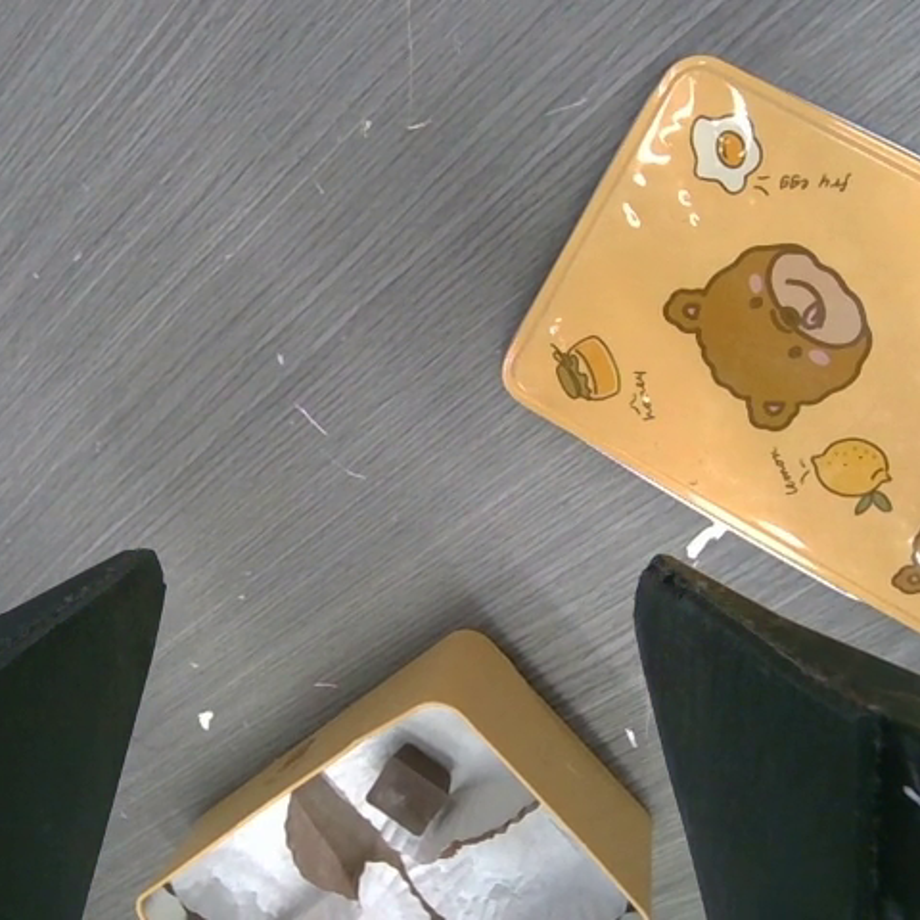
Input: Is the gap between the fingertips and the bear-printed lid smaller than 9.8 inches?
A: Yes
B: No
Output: A
